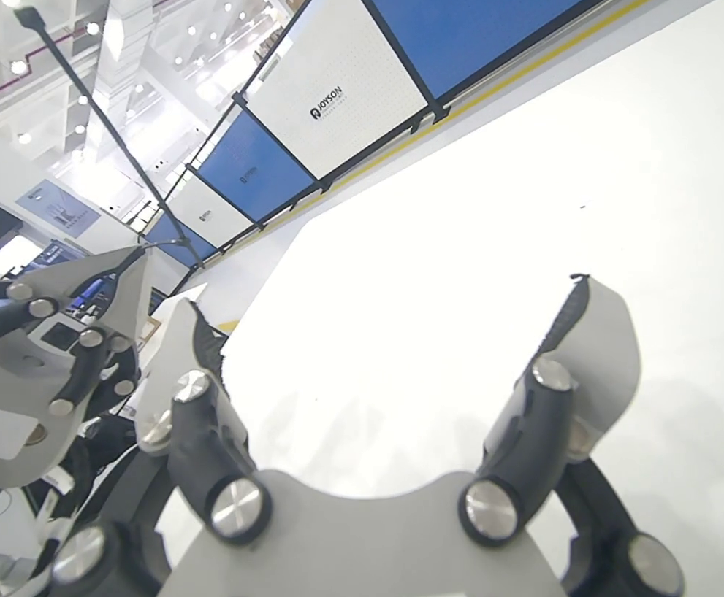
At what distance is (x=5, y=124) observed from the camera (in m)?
4.949

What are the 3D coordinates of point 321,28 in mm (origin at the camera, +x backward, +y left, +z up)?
(-2129, 252, 1807)

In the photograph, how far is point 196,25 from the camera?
5.284 meters

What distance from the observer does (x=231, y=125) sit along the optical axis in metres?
2.988

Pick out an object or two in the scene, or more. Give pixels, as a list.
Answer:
- black pole (98,114)

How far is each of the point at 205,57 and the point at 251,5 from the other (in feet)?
3.865

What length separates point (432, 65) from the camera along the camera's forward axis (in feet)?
6.865

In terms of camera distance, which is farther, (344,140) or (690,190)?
(344,140)

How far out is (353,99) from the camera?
243.9 cm

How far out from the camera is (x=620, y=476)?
0.461 ft

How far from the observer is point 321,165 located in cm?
304.9

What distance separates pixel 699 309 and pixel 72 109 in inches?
304.88

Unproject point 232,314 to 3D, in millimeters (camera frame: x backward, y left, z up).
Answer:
(-2937, 1104, -131)

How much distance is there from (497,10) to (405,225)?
7.153 feet

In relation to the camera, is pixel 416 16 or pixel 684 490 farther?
pixel 416 16

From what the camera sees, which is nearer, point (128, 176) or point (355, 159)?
point (355, 159)

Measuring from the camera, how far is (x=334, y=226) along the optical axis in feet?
1.906

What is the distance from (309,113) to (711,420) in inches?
118.78
